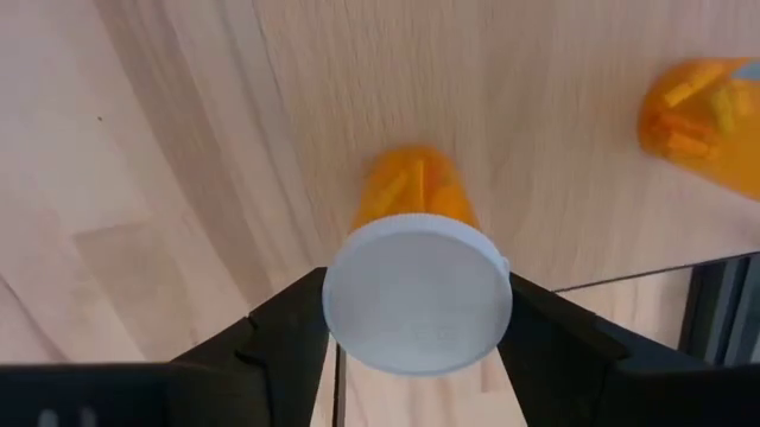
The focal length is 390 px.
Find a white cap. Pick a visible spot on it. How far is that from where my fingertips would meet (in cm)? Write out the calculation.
Where the fingertips would meet: at (414, 281), depth ≈ 10.9 cm
White cap: at (418, 291), depth ≈ 8.8 cm
Forward = object depth − fingertip depth = 8.8 − 10.9 = -2.1 cm
Right of the fingertips ≈ -0.1 cm
Down from the fingertips ≈ -0.1 cm
Total distance = √(forward² + right² + down²) = √((-2.1)² + (-0.1)² + (-0.1)²) = 2.1 cm
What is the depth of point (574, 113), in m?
0.144
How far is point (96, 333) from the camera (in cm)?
22.7
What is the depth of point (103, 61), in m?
0.166
